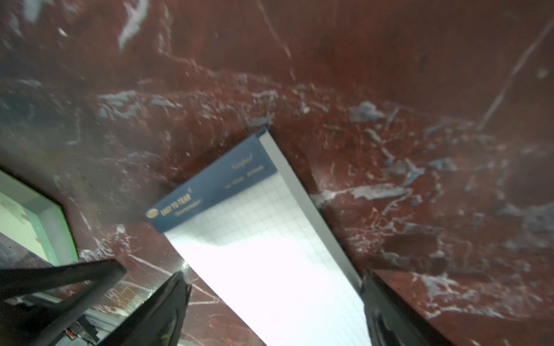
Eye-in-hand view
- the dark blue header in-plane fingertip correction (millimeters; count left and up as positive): [+12, +53]
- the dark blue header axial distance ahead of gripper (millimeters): 9
